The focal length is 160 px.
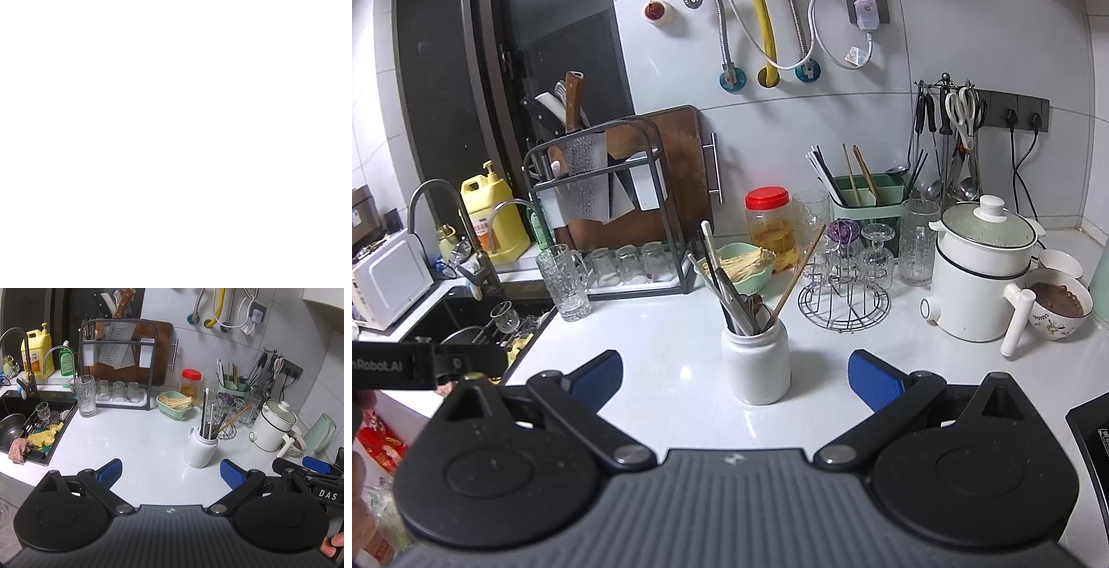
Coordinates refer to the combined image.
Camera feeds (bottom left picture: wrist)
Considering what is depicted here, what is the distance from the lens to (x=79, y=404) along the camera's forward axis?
0.553 meters

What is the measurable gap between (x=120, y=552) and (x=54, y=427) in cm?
66.8

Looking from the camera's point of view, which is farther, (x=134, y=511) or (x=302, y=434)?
(x=302, y=434)

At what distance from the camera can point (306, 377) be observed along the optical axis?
793mm

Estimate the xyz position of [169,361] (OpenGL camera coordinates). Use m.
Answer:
(-0.010, 0.274, -0.684)

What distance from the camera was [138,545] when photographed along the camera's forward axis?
40 mm

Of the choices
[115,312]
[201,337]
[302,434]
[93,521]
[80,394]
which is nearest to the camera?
[93,521]

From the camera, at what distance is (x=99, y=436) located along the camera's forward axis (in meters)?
0.526

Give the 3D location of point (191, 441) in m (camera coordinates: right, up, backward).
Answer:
(0.059, -0.051, -0.468)

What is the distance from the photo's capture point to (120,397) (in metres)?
0.688

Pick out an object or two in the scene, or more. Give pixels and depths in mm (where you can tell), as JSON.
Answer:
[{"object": "white ceramic jar", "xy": [201, 450], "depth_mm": 456}, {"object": "green utensil caddy", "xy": [231, 387], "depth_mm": 751}, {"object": "sink", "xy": [7, 405]}, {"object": "white counter", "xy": [133, 443], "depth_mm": 538}, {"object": "green basket", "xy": [174, 405], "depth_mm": 663}, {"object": "red-lidded jar", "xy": [191, 384], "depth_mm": 711}]

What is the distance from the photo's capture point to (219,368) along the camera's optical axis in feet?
2.166

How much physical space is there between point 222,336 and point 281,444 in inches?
23.44

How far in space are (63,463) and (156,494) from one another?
30.2cm

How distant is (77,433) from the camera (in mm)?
513

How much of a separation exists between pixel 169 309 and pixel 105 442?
0.589 m

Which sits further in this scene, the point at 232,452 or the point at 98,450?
the point at 232,452

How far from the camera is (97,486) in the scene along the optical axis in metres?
0.077
